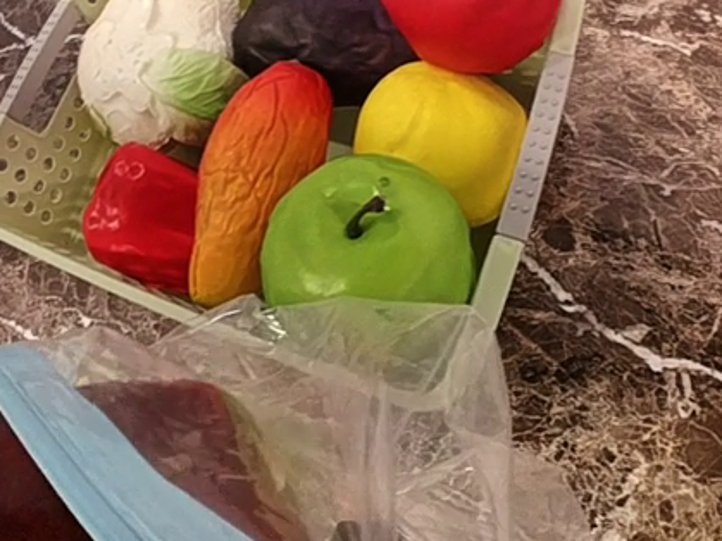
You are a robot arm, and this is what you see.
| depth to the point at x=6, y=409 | 7.0 cm |
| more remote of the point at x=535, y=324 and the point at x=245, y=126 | the point at x=535, y=324 |
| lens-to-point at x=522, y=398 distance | 25.9 cm |
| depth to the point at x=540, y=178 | 19.8 cm |
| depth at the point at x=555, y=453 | 24.8 cm |
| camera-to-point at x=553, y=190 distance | 28.1 cm |
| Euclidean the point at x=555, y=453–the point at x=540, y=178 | 12.8 cm |
